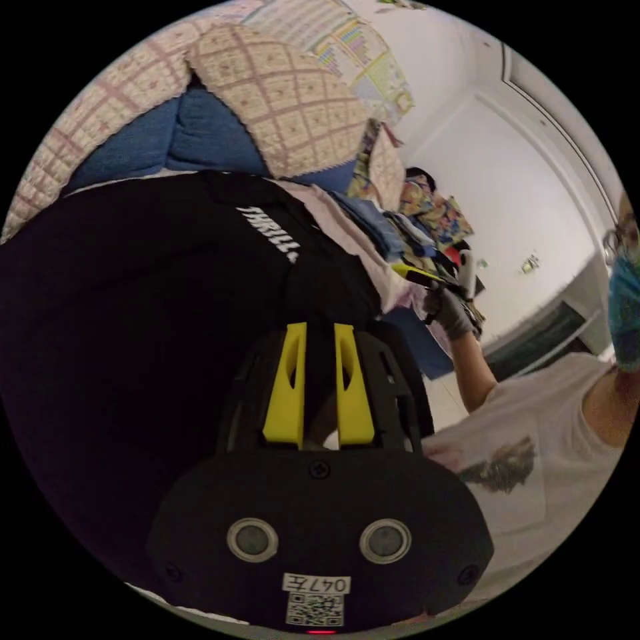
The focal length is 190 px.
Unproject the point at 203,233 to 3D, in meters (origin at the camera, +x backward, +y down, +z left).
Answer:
(-0.336, -0.205, 0.262)

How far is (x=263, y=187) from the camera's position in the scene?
24.41 inches

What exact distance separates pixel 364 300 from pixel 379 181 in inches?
64.96

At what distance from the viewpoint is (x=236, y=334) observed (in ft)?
0.973

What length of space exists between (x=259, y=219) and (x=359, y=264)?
39.1 cm

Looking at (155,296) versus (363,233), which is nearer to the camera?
(155,296)

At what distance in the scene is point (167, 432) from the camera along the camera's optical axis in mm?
171

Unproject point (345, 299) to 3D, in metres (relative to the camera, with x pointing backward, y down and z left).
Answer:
(-0.523, -0.074, -0.068)

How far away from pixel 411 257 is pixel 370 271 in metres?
0.705

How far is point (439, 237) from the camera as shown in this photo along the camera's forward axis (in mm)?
2266

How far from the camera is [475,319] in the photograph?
143.8cm

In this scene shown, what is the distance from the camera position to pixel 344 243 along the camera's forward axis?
2.624 ft

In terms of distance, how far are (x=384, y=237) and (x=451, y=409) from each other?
229.5 centimetres

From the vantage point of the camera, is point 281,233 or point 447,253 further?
point 447,253

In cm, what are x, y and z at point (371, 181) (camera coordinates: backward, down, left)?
(-137.9, -131.2, -45.6)

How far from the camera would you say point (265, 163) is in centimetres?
65.5

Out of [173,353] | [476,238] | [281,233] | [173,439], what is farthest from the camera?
[476,238]

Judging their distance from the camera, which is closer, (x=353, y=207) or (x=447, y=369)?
(x=353, y=207)

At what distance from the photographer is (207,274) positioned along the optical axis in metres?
0.302

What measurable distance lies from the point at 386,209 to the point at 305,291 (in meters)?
1.984

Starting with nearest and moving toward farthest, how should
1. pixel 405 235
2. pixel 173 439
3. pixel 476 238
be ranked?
pixel 173 439 < pixel 405 235 < pixel 476 238

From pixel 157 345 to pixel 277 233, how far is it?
1.456ft

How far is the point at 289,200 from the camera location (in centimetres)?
67.1
